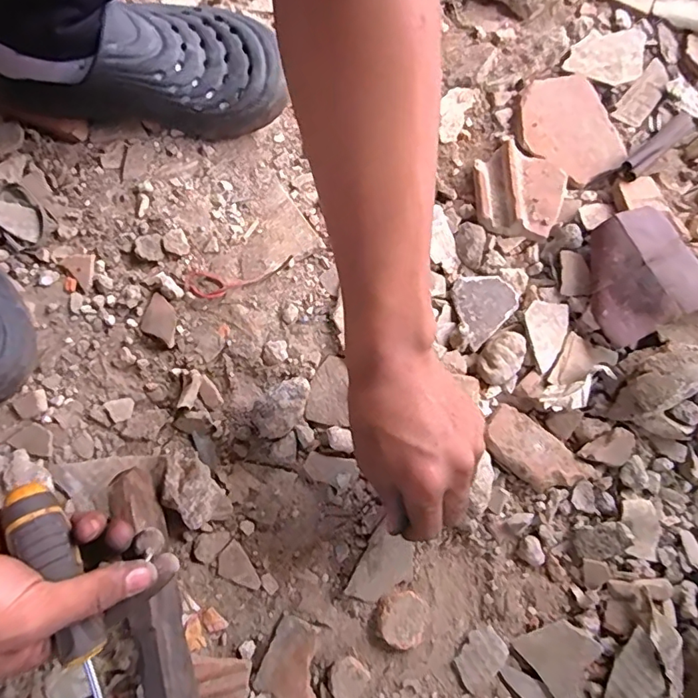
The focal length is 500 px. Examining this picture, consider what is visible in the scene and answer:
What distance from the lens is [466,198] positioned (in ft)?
1.543

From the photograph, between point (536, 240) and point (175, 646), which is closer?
point (175, 646)

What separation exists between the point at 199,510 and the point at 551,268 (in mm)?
358

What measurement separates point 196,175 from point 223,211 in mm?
46

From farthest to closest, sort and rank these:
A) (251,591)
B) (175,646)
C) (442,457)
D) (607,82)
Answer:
(607,82), (251,591), (175,646), (442,457)

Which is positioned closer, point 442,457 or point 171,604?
point 442,457

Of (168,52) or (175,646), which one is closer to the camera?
(175,646)

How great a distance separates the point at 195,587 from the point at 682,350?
0.419 metres

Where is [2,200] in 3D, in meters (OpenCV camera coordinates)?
(-0.308, -0.132, 0.446)

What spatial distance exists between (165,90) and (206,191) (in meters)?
0.087

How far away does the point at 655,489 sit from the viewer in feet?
1.341

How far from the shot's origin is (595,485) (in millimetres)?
407

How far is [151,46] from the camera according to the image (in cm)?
41.3

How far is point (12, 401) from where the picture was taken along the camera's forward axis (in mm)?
414

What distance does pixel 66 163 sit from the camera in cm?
47.6

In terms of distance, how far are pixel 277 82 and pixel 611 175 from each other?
325 millimetres

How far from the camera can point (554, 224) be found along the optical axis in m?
0.451

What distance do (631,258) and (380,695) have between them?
397 millimetres

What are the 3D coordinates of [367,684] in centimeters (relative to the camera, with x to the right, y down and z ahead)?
(1.4, 25.2, 37.6)

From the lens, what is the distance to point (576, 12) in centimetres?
52.2

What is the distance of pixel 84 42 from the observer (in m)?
0.387

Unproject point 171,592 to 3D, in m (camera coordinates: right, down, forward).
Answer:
(-0.128, 0.176, 0.363)

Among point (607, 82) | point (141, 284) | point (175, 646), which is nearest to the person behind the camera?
point (175, 646)
